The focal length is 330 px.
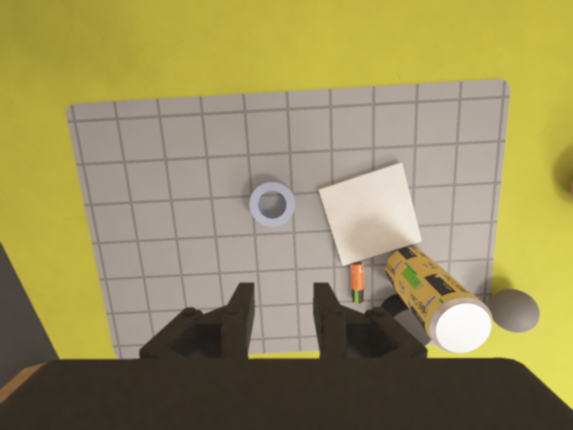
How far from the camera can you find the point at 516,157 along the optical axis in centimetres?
37.6

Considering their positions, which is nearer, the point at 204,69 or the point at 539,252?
the point at 204,69

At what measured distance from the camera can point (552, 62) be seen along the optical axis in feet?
1.16

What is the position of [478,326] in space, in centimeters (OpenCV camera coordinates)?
(16.0, 9.2, 27.5)

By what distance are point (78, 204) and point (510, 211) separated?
0.51 meters

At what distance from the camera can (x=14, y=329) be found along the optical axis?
143.7 cm

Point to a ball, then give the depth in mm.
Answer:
(514, 310), 371 mm

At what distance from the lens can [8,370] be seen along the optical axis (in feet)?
4.87

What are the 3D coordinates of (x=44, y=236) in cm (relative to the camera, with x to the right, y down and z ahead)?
(-28.9, 2.5, 39.6)

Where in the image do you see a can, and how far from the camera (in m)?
(439, 302), 0.279 m

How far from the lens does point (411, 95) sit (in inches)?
14.13

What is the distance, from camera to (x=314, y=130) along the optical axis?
367mm

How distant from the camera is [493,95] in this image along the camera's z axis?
359 millimetres

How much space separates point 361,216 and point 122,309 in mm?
319

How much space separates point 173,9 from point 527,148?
413 mm

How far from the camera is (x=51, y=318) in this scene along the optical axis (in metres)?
0.42

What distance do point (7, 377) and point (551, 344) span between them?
2.01 m

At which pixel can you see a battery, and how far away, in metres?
[357,282], 0.395 metres

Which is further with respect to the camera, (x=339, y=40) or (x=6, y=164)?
(x=6, y=164)

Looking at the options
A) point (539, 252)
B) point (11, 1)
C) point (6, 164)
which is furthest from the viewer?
point (539, 252)

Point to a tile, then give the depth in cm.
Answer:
(371, 213), 38.1 cm
